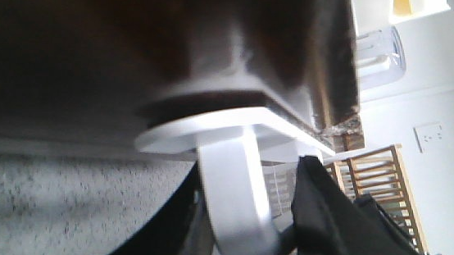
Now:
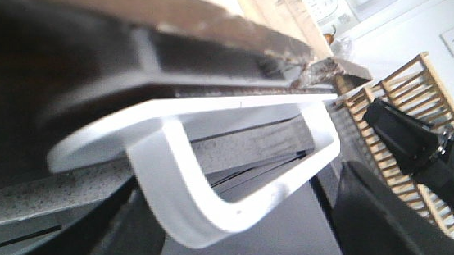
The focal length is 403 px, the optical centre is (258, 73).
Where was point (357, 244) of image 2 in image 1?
on the gripper
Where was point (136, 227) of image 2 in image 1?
on the gripper
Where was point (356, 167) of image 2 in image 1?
on the gripper
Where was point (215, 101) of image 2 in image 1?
moved
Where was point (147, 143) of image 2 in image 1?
moved
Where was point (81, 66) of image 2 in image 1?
moved
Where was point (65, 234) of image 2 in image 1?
on the gripper
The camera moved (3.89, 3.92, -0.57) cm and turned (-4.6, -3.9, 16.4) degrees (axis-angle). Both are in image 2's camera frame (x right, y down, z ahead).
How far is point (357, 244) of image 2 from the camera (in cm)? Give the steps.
In image 1: it moves with the camera, so can't triangulate
Depth ≈ 9.9 cm
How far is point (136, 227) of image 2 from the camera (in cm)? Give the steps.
In image 1: it moves with the camera, so can't triangulate
Depth ≈ 8.3 cm
